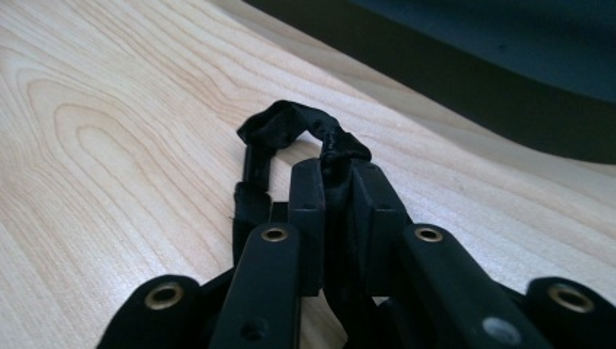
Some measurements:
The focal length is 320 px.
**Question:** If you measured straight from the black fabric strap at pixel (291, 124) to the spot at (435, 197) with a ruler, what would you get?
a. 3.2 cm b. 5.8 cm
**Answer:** b

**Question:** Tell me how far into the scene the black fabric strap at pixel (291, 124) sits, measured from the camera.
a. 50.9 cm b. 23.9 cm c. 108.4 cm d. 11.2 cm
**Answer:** d

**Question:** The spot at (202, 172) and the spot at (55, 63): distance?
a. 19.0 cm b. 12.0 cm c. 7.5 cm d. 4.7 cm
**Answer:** b

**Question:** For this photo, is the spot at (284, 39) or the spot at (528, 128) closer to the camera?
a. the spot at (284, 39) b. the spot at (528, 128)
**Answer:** b

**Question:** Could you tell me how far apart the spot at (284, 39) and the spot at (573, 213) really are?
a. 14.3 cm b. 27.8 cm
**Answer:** a

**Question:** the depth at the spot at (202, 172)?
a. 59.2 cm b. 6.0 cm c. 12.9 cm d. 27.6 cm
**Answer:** c

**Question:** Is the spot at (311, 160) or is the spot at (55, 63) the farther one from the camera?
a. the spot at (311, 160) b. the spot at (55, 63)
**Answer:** b

